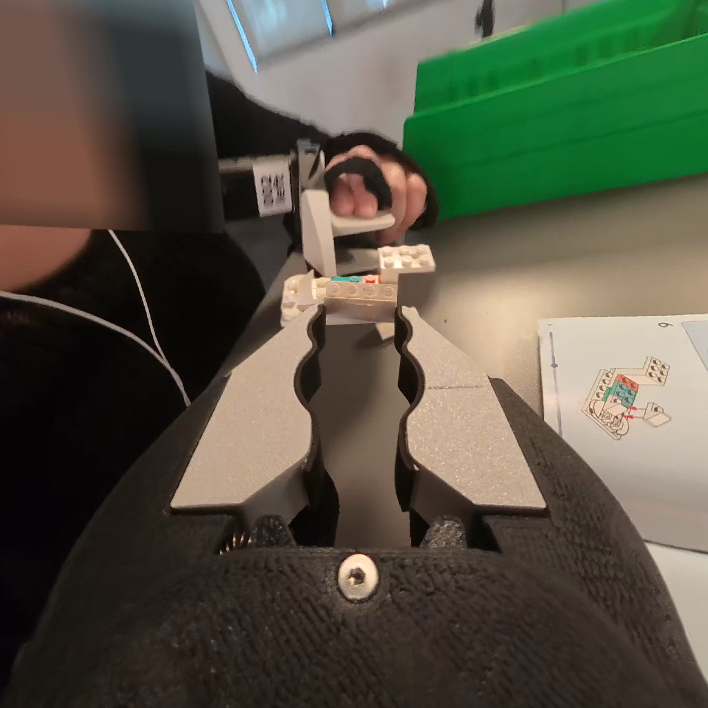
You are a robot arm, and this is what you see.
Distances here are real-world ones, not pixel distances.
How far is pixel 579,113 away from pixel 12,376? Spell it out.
four hundred twenty-nine millimetres

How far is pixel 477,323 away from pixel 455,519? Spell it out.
one hundred ninety-nine millimetres

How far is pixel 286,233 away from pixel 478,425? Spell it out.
three hundred sixty-seven millimetres

